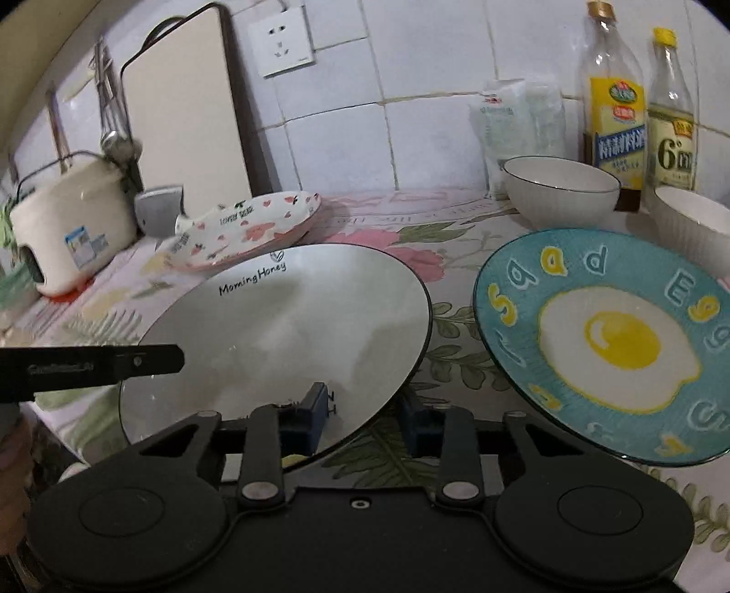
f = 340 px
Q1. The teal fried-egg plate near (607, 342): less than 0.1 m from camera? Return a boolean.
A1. False

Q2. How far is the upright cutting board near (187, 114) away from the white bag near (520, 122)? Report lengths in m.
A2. ~0.480 m.

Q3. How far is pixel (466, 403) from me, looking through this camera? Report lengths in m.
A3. ~0.163 m.

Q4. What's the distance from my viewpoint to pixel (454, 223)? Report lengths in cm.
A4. ~33.0 cm.

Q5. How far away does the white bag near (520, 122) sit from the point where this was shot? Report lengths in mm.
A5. ~310 mm.

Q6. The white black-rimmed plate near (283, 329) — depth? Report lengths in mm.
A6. ~218 mm.

